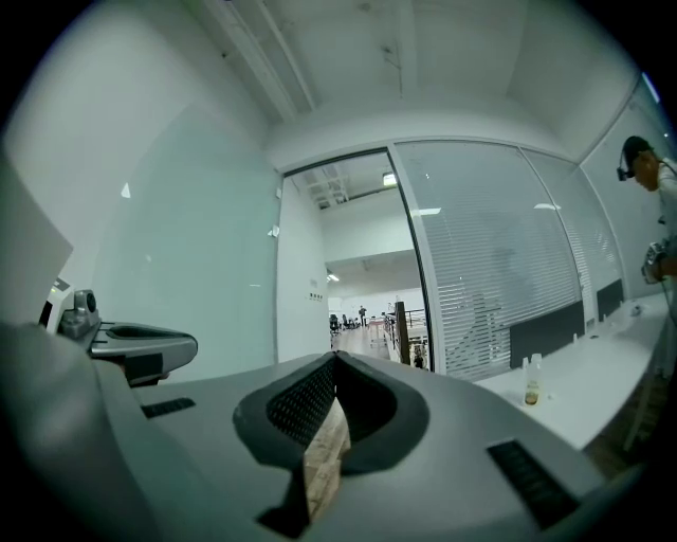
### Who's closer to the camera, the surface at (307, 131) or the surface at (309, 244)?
the surface at (307, 131)

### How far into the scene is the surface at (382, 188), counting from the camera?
2.72 meters

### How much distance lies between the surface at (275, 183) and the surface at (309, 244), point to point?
1.19 meters

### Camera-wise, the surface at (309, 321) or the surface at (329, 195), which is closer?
the surface at (309, 321)

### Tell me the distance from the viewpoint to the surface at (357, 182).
2.55 meters

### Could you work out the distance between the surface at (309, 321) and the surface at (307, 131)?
2.18 meters

